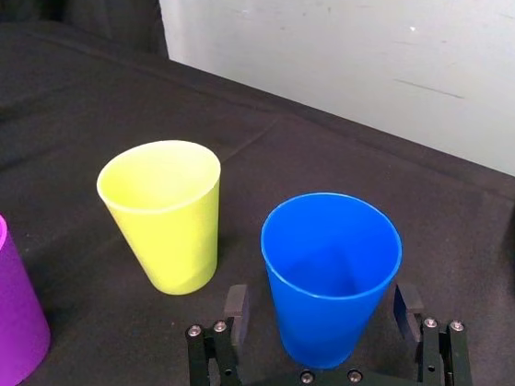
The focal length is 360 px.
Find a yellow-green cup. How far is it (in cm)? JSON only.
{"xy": [164, 214], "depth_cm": 17.4}
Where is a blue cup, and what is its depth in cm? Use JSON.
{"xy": [333, 269], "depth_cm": 21.2}
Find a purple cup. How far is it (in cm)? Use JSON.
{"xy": [14, 329], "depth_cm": 16.9}
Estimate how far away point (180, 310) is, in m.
0.22
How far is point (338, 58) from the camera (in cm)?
68.1
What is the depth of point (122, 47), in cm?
57.5
